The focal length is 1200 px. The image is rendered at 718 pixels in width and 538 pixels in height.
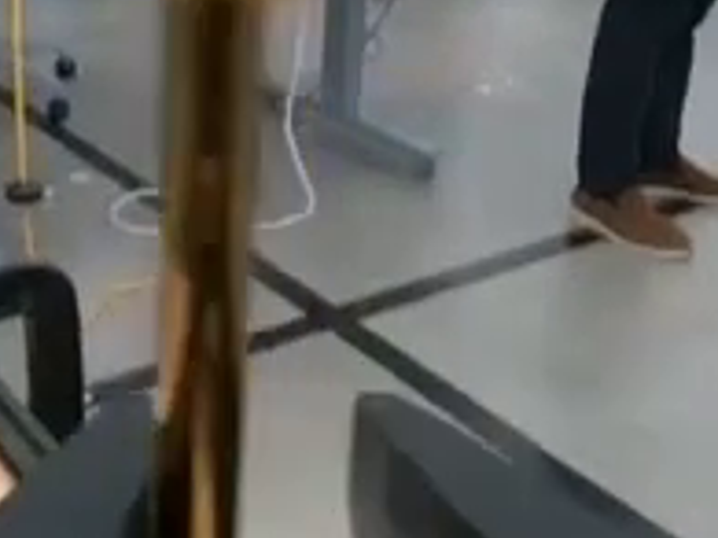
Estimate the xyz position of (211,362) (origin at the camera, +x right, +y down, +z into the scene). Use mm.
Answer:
(-10, 6, 81)

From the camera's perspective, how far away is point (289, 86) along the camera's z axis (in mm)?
3378

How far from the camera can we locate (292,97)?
3.330m

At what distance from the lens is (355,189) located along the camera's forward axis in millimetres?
2932

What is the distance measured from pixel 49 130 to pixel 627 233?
149.0 cm

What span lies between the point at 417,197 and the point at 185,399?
2.834 metres

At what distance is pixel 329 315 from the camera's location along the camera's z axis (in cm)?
238.6

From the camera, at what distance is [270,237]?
266.7 centimetres

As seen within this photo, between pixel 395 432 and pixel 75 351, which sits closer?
pixel 395 432

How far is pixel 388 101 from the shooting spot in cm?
345.2

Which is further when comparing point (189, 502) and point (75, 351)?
point (75, 351)

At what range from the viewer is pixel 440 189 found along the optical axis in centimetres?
295.8

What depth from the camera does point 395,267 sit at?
2577 millimetres

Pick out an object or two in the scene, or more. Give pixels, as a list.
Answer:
- thin stem (204,304)

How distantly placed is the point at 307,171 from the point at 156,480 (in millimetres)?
2937

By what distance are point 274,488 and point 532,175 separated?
1.411 metres

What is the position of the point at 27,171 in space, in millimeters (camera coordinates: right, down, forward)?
(-792, -232, 2747)
